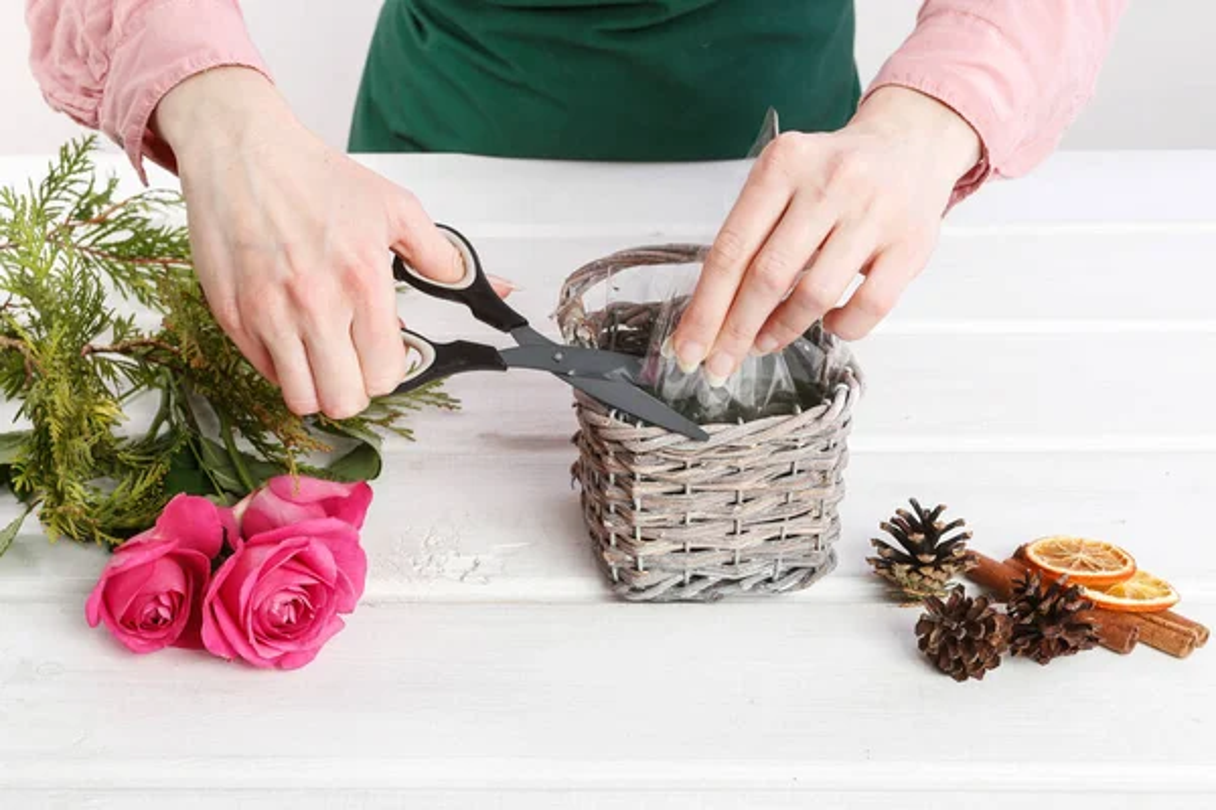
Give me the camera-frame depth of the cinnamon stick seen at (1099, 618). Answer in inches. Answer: 35.7 in
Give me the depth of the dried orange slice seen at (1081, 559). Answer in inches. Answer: 36.9 in
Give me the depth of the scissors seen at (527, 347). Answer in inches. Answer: 35.5 in
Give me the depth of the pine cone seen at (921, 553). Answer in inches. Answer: 36.4 in
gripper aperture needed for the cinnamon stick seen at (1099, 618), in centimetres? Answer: 1.5 cm
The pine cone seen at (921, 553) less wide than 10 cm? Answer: Yep
